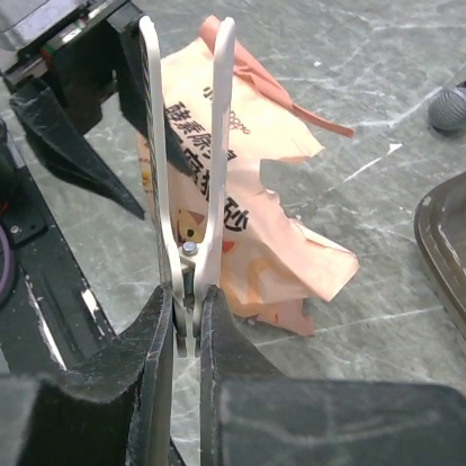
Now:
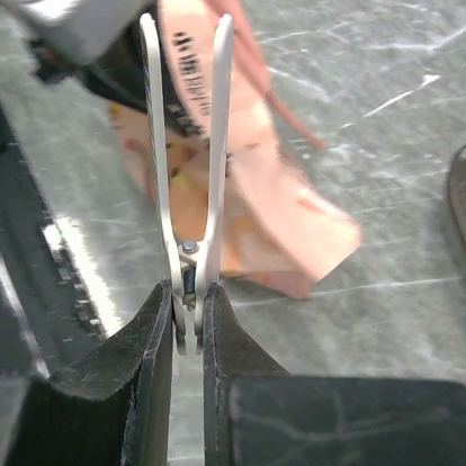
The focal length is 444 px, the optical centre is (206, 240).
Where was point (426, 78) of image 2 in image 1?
[391, 146]
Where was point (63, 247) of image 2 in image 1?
[99, 308]
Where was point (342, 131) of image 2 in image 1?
[327, 194]
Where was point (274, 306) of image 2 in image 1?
[283, 344]
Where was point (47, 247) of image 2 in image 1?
[87, 309]
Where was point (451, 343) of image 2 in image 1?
[443, 364]
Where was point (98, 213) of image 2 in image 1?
[127, 277]
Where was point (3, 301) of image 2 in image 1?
[51, 357]
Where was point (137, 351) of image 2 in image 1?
on the gripper
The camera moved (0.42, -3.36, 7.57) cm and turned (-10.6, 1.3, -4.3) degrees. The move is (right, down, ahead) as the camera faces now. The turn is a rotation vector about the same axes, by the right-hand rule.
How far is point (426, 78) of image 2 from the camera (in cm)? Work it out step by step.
Match in image 1: (391, 146)
Lens distortion: small
Without the rotation = (391, 146) rotated by (10.6, -1.3, 4.3) degrees = (399, 72)
Disparity in x = 399 - 426 = -27 px
Pixels from centre = 399 - 206 = 193 px
Depth = (focal length × move right - pixels from centre × move ahead) / disparity = (444 × 0.42 - 193 × 7.57) / (-27) = (186.48 - 1461.01) / (-27) = -1274.53 / (-27) = 47.2 cm
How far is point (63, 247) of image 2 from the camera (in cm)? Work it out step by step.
Match in image 1: (99, 308)
Lens distortion: small
Without the rotation = (99, 308) rotated by (10.6, -1.3, 4.3) degrees = (88, 217)
Disparity in y = 217 - 247 = -30 px
Pixels from centre = 217 - 240 = -23 px
Depth = (focal length × move down - pixels from centre × move ahead) / disparity = (444 × (-3.36) - (-23) × 7.57) / (-30) = (-1491.84 - (-174.11)) / (-30) = -1317.73 / (-30) = 43.9 cm
